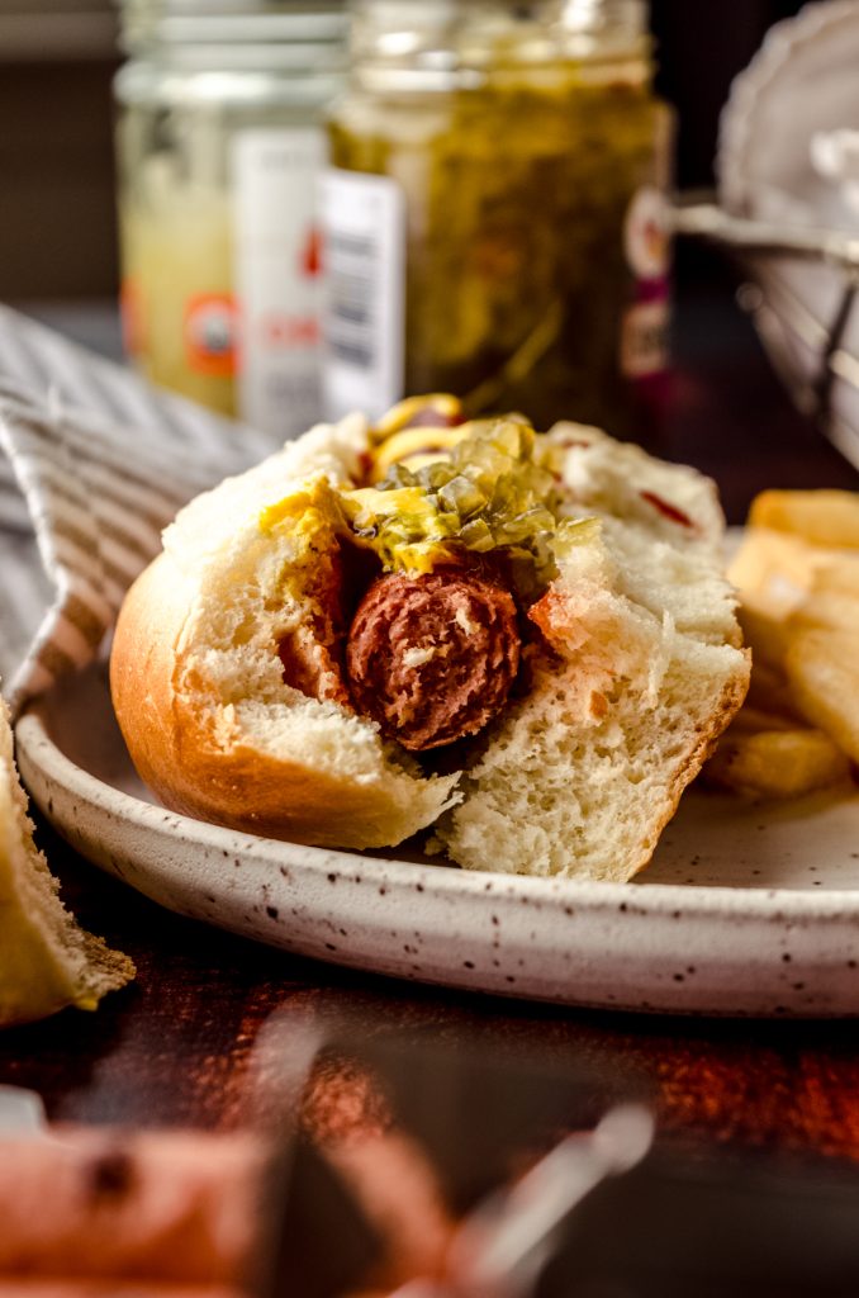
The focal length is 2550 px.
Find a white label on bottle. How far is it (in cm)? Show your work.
Pixel: (276, 278)
Endpoints: (276, 129), (279, 436)
Size in the image = √((279 − 276)² + (436 − 129)²) = 307 px
True size ≈ 7.5 cm
Distance = focal length × true size ÷ size in the image = 2550 × 7.5 ÷ 307 = 62.3 cm
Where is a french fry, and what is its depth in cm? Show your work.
Pixel: (773, 571)
Endpoints: (735, 554), (811, 587)
Size in the image = √((811 − 735)² + (587 − 554)²) = 83 px
True size ≈ 1.4 cm
Distance = focal length × true size ÷ size in the image = 2550 × 1.4 ÷ 83 = 43.0 cm
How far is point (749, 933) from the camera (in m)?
0.324
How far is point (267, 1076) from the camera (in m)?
0.327
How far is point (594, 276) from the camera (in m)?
0.537
